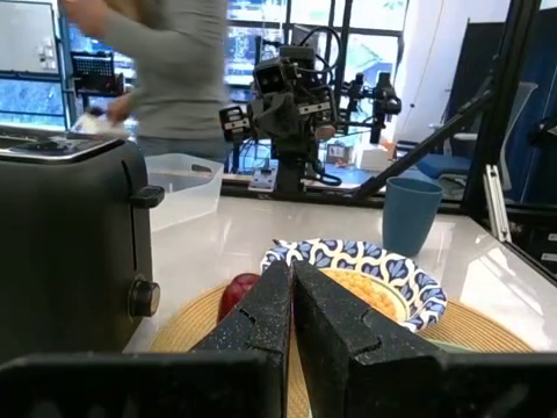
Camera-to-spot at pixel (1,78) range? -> The range from the camera to the spot at pixel (1,78) is 4.180 meters.
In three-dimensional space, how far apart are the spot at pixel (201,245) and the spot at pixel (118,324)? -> The spot at pixel (118,324) lies at a distance from the spot at pixel (201,245) of about 0.263 meters.
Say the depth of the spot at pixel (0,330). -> Seen from the camera, the spot at pixel (0,330) lies at a depth of 0.247 meters.
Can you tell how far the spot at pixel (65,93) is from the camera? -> The spot at pixel (65,93) has a depth from the camera of 4.222 meters.
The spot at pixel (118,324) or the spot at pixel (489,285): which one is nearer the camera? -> Looking at the spot at pixel (118,324) and the spot at pixel (489,285), what sits nearer the lens is the spot at pixel (118,324).
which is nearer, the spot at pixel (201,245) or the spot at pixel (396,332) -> In the comparison between the spot at pixel (201,245) and the spot at pixel (396,332), the closer to the camera is the spot at pixel (396,332).
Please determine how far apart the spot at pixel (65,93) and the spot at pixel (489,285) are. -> In the real scene, the spot at pixel (65,93) and the spot at pixel (489,285) are separated by 4.846 meters, point to point.
